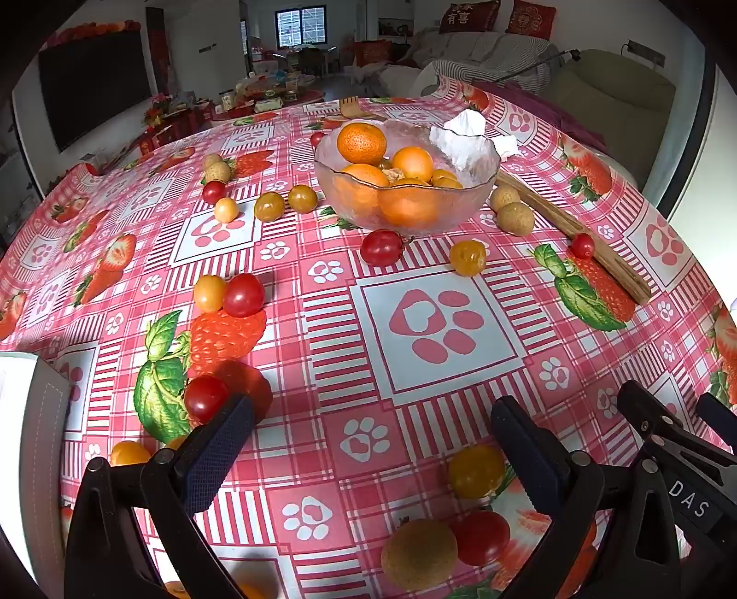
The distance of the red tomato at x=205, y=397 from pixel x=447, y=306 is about 12.3 cm.
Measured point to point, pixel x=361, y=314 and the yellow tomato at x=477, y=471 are 9.1 cm apart.
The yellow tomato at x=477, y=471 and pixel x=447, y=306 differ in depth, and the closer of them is the yellow tomato at x=477, y=471.
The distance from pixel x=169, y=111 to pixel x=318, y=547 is 389.0 cm.
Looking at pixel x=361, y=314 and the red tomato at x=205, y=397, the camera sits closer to the red tomato at x=205, y=397.
